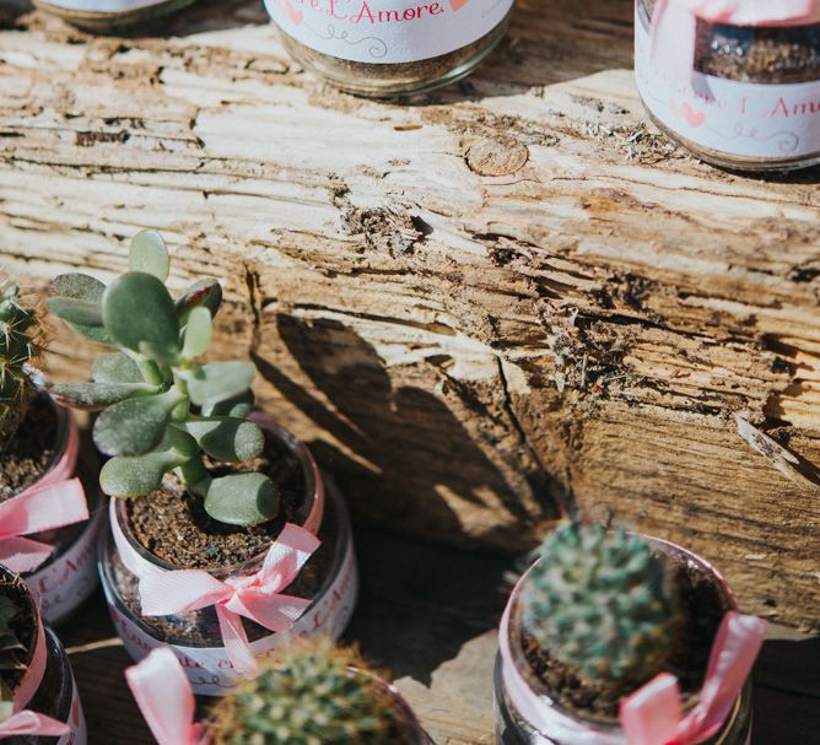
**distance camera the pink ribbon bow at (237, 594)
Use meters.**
0.458 m

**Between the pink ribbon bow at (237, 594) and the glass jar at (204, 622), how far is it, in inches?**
0.8 in

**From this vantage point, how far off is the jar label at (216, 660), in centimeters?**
47.8 cm

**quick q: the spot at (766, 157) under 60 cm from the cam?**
Yes

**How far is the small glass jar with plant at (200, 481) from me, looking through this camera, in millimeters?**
465 mm

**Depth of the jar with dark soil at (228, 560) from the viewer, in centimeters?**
46.9 cm

